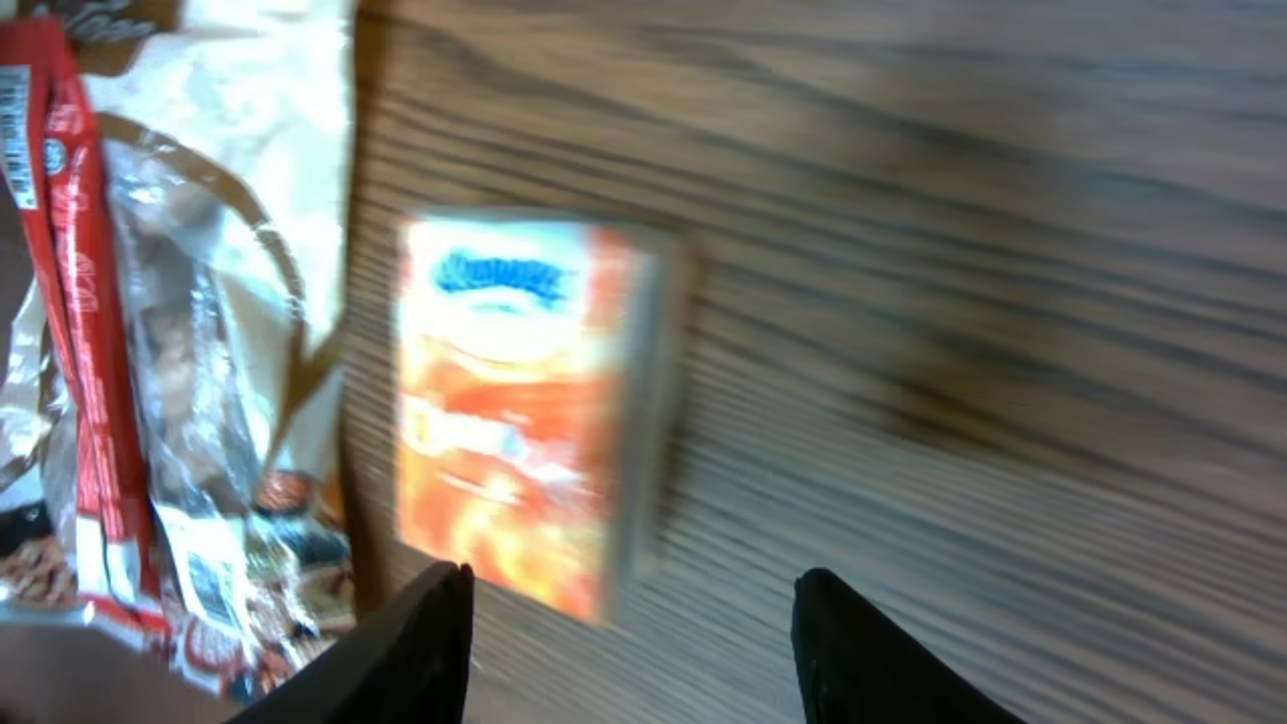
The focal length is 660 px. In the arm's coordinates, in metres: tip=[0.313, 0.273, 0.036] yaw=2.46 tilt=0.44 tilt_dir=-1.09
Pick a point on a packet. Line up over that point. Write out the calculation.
Packet: pixel (537, 292)
Where the gripper would land: (724, 480)
Offset right in the picture ~ -0.026 m
Offset up in the picture ~ 0.040 m
Picture right, in the arm's axes = (cos(yaw), sin(yaw)) = (cos(2.46), sin(2.46)) = (-0.777, 0.630)
Picture up, in the arm's axes = (-sin(yaw), cos(yaw)) = (-0.630, -0.777)
Move = offset right * picture right + offset up * picture up = -0.026 * (-0.777, 0.630) + 0.040 * (-0.630, -0.777) = (-0.005, -0.047) m
Target = tip + move = (0.313, 0.273) + (-0.005, -0.047) = (0.308, 0.226) m
Distance to move = sqrt((-0.005)**2 + (-0.047)**2) = 0.047 m
Lined up before moving (within 0.02 m)? 0.047 >= 0.02, so no
